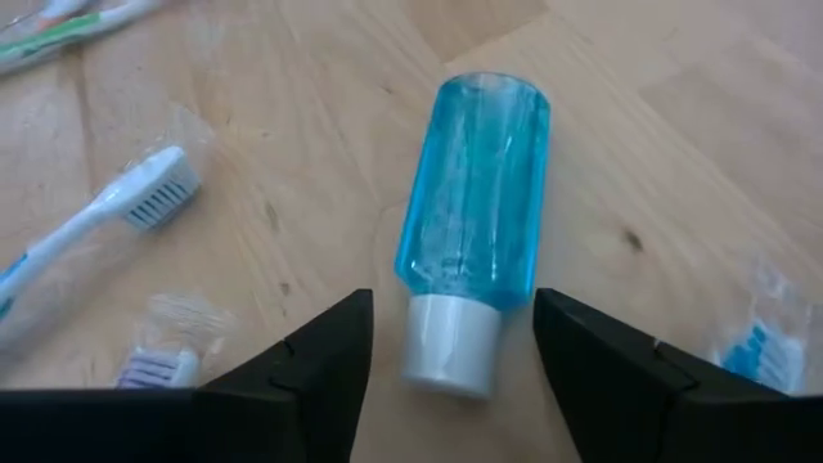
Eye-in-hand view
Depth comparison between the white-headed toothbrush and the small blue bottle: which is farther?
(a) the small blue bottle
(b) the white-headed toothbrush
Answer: b
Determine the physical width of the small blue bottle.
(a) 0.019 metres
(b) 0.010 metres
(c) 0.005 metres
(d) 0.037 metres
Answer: d
